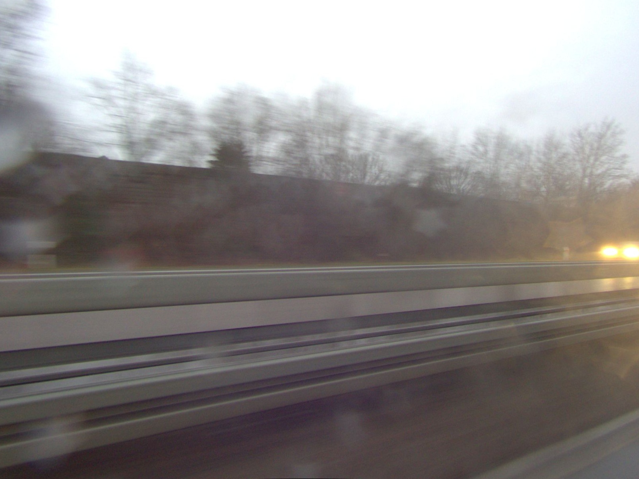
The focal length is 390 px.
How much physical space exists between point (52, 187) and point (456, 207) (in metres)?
29.2

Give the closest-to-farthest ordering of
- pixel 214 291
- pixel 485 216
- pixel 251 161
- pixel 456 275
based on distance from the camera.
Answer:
pixel 214 291, pixel 456 275, pixel 251 161, pixel 485 216

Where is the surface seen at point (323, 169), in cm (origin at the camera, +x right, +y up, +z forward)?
(22, 396, 2306)

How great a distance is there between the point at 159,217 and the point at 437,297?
19.5 m

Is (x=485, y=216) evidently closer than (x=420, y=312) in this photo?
No

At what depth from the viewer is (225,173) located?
66.2 feet

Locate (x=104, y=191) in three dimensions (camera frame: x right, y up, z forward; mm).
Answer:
(-9842, 2115, 17712)

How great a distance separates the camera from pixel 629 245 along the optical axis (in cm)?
3283

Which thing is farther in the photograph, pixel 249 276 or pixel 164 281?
pixel 249 276

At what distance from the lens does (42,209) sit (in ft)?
58.2

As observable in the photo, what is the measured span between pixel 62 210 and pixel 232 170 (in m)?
8.95

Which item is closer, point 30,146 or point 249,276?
point 249,276

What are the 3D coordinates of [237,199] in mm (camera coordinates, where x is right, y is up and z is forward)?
(-4958, 2330, 23645)

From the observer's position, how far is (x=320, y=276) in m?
2.90

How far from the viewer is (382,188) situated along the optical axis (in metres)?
25.4

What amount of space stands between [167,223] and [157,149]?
4314 millimetres

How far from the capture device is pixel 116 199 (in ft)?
67.0

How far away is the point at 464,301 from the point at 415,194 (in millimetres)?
24871

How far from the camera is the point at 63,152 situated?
691 inches

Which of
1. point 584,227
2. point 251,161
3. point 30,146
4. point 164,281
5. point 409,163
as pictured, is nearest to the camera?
point 164,281

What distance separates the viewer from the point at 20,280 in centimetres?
200

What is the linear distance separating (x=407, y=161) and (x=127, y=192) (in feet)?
57.8

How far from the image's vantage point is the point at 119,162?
21.8 metres
